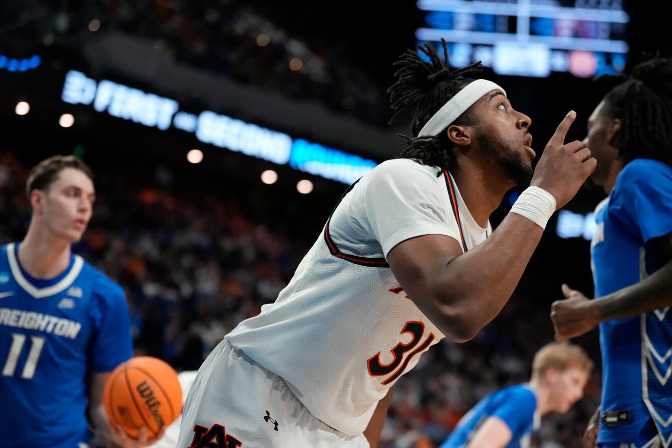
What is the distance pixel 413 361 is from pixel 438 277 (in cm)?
68

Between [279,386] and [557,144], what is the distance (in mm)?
1099

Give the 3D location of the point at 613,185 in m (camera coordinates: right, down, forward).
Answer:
(1.23, -0.17, 3.54)

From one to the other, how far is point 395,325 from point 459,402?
41.5 feet

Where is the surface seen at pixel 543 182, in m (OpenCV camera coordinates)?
(0.59, -0.12, 2.29)

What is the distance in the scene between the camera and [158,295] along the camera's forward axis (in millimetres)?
12966

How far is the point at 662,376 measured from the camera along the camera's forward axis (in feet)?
9.50

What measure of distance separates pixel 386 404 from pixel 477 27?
13568 mm

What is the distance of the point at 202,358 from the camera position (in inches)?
477

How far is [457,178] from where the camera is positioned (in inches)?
101

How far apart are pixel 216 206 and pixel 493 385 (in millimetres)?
7140

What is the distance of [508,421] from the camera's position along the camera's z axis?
16.3 feet

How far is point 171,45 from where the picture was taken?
14335mm

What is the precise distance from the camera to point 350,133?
1663 cm

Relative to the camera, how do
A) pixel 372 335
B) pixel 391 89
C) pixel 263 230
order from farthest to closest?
pixel 263 230 > pixel 391 89 > pixel 372 335

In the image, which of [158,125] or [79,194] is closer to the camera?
[79,194]

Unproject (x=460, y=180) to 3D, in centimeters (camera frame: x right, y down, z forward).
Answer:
(40, -14, 257)

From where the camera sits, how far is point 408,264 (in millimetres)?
2115

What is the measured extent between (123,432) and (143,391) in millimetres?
220

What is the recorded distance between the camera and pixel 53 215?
439 centimetres

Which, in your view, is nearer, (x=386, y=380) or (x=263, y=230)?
(x=386, y=380)

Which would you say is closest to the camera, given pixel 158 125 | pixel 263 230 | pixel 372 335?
pixel 372 335
